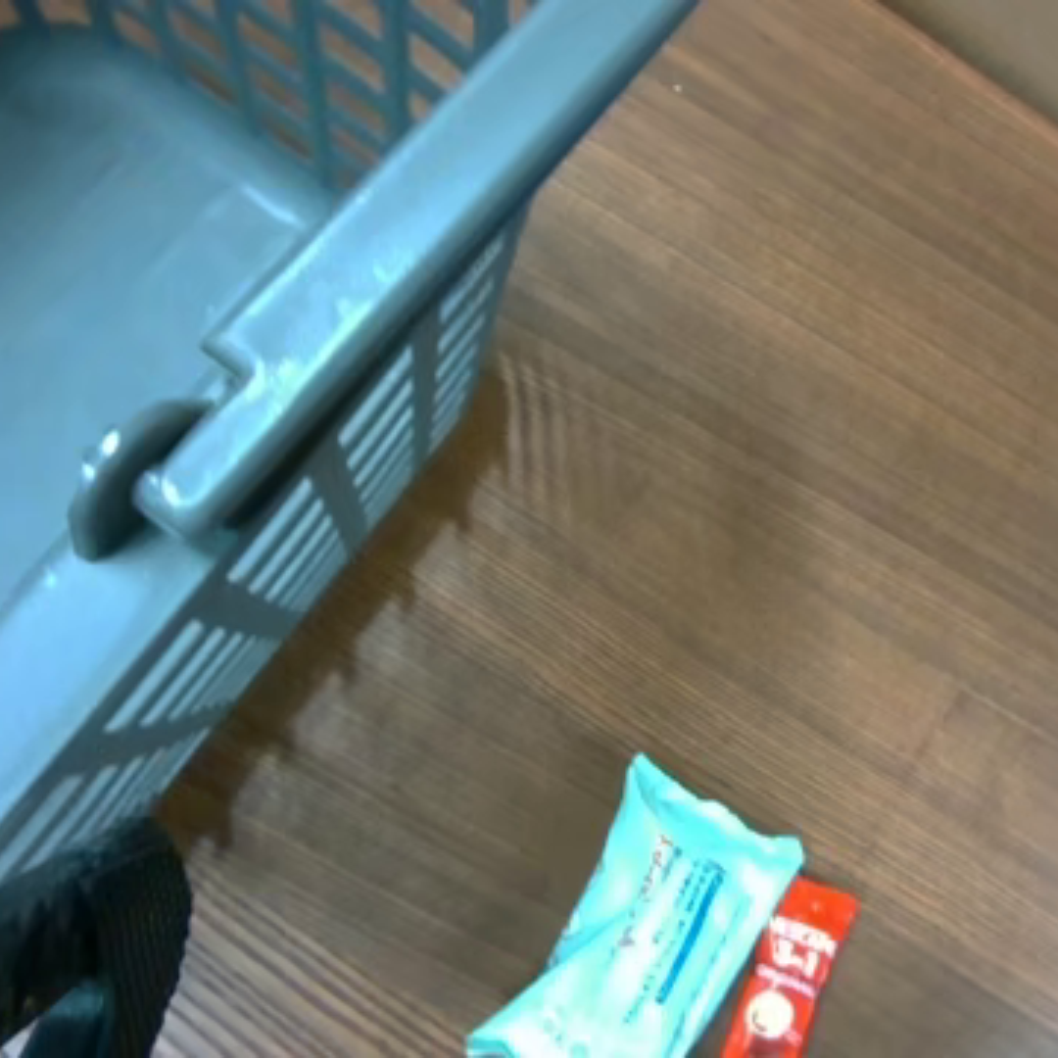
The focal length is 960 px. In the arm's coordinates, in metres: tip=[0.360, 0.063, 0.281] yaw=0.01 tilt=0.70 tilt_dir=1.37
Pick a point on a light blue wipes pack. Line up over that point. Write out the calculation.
Light blue wipes pack: at (692, 880)
Going straight down, the gripper lands at: (527, 781)
Error right in the picture ~ 0.063 m
Error up in the picture ~ -0.036 m
Picture right, in the arm's axes = (cos(yaw), sin(yaw)) = (cos(0.01), sin(0.01)) = (1.000, 0.010)
Picture up, in the arm's axes = (-sin(yaw), cos(yaw)) = (-0.010, 1.000)
Move = error right * picture right + error up * picture up = 0.063 * (1.000, 0.010) + (-0.036) * (-0.010, 1.000) = (0.063, -0.035) m
Goal = tip + move = (0.360, 0.063) + (0.063, -0.035) = (0.423, 0.028) m
Length of the move = sqrt(0.063**2 + (-0.035)**2) = 0.072 m
Lined up before the move (within 0.02 m)? 0.072 >= 0.02, so no
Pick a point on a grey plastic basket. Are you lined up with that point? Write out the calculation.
Grey plastic basket: at (51, 248)
Going straight down, the gripper lands at: (527, 781)
Error right in the picture ~ -0.191 m
Error up in the picture ~ 0.197 m
Picture right, in the arm's axes = (cos(yaw), sin(yaw)) = (cos(0.01), sin(0.01)) = (1.000, 0.010)
Picture up, in the arm's axes = (-sin(yaw), cos(yaw)) = (-0.010, 1.000)
Move = error right * picture right + error up * picture up = -0.191 * (1.000, 0.010) + 0.197 * (-0.010, 1.000) = (-0.193, 0.195) m
Goal = tip + move = (0.360, 0.063) + (-0.193, 0.195) = (0.167, 0.258) m
Length of the move = sqrt((-0.193)**2 + 0.195**2) = 0.274 m
Lined up (within 0.02 m)? 0.274 >= 0.02, so no
